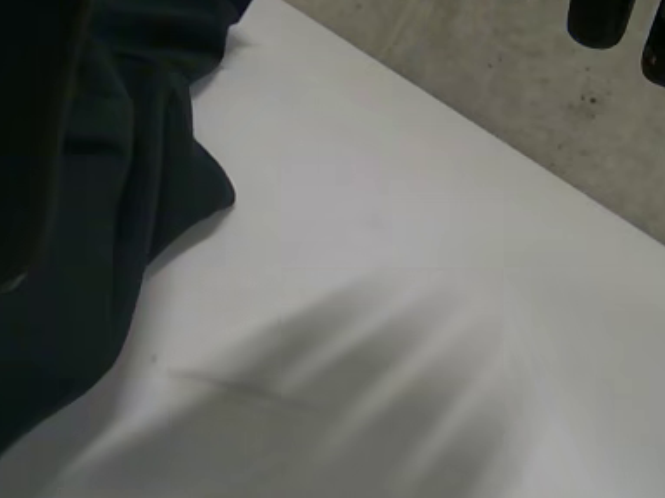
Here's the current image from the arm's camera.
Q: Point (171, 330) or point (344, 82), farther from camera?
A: Point (344, 82)
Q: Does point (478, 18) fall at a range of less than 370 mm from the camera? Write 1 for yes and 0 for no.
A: 0
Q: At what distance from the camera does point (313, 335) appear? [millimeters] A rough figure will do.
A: 254 mm
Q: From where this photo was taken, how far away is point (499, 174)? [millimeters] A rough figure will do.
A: 551 mm
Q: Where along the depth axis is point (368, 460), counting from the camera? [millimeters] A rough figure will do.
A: 212 mm
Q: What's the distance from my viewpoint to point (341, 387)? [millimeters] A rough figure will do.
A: 236 mm
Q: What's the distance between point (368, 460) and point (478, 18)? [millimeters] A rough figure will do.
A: 543 mm
